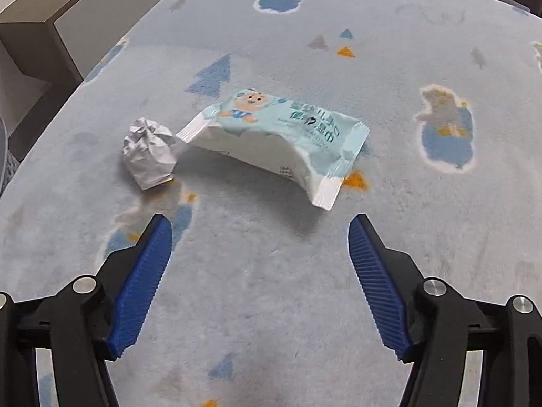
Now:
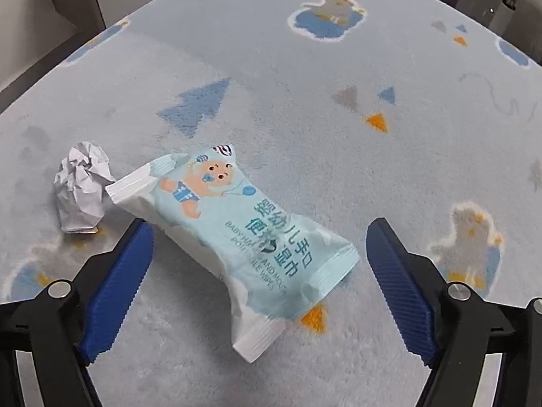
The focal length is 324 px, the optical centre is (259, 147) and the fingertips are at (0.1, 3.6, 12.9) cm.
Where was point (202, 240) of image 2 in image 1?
[266, 132]
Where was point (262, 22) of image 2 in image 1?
[234, 12]
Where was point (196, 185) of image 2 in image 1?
[245, 107]
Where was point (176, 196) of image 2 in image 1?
[235, 116]
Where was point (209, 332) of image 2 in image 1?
[287, 215]
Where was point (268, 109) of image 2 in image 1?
[265, 65]
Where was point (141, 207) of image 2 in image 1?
[210, 135]
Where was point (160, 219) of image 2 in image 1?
[228, 135]
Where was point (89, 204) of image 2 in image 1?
[162, 155]
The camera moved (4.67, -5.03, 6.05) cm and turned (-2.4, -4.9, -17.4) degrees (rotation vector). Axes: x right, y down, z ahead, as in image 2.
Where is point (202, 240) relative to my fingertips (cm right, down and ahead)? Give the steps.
In image 1: (266, 132)
Lens distortion: small
With the camera's turn undone = (266, 132) rotated by (2.4, 4.9, 17.4) degrees = (300, 125)
Disparity in y = 125 - 240 = -115 px
Pixels from centre = 125 - 147 = -22 px
Depth = (focal length * move down - pixels from centre * move ahead) / disparity = (324 * (-5.03) - (-22) * 6.05) / (-115) = (-1629.72 - (-133.1)) / (-115) = -1496.62 / (-115) = 13.0 cm
Right of the camera ≈ -2.4 cm
Down from the camera ≈ 3.9 cm
Offset = (right, down, depth) - fingertips = (-2.4, 3.9, 13.0) - (0.1, 3.6, 12.9) = (-2.5, 0.3, 0.1) cm
Between the fingers? maybe
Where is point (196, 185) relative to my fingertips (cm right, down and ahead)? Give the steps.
In image 1: (245, 107)
Lens distortion: small
With the camera's turn undone = (245, 107) rotated by (2.4, 4.9, 17.4) degrees = (287, 95)
Disparity in x = 287 - 196 = 91 px
Pixels from centre = 287 - 259 = 28 px
Depth = (focal length * move right - pixels from centre * move ahead) / disparity = (324 * 4.67 - 28 * 6.05) / 91 = (1513.08 - 169.4) / 91 = 1343.68 / 91 = 14.8 cm
Right of the camera = (x - centre x) * depth / focal length = (196 - 259) * 14.8 / 324 = -2.9 cm
Down from the camera = (y - centre y) * depth / focal length = (185 - 147) * 14.8 / 324 = 1.7 cm
Offset = (right, down, depth) - fingertips = (-2.9, 1.7, 14.8) - (0.1, 3.6, 12.9) = (-3.0, -1.9, 1.9) cm
Between the fingers? no
